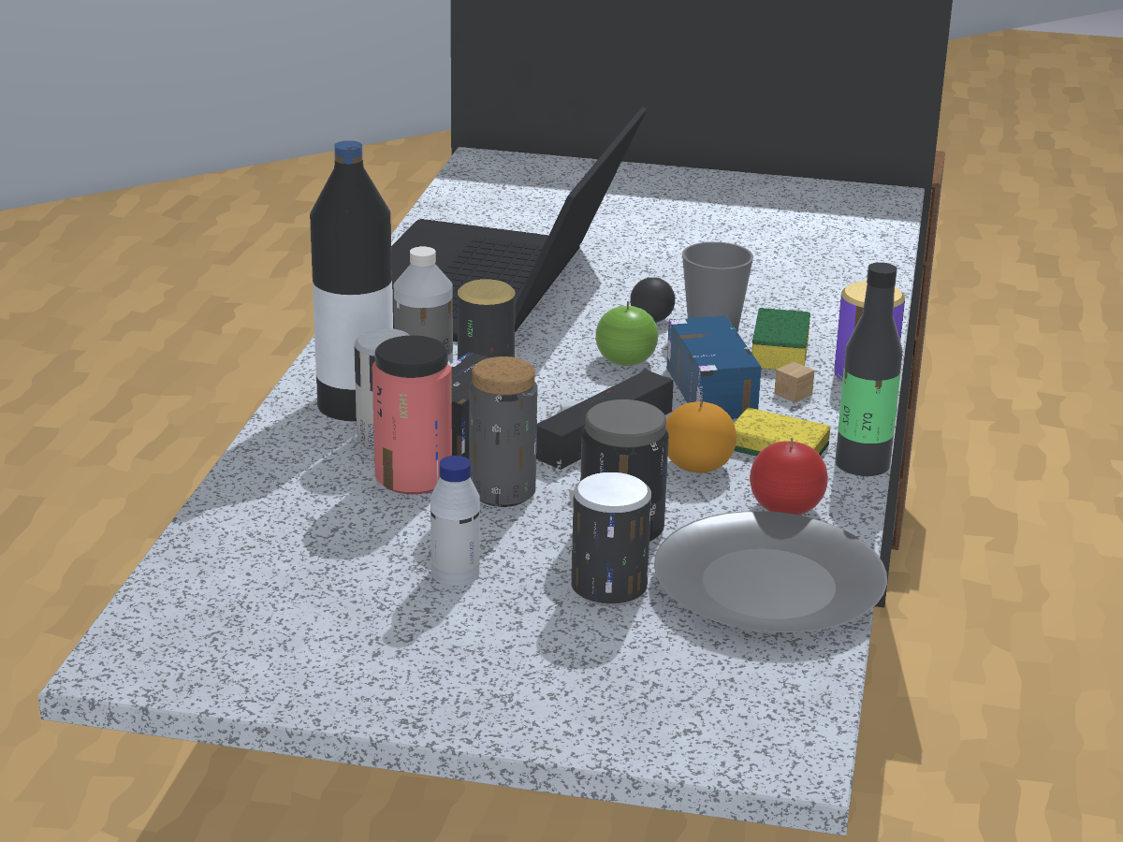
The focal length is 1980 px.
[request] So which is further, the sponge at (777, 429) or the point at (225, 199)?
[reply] the point at (225, 199)
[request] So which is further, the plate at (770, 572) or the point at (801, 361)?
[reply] the point at (801, 361)
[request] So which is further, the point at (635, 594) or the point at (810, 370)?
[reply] the point at (810, 370)
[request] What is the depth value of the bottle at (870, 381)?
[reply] approx. 7 feet
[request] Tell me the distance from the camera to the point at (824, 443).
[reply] approx. 7 feet
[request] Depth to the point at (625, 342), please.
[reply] approx. 8 feet
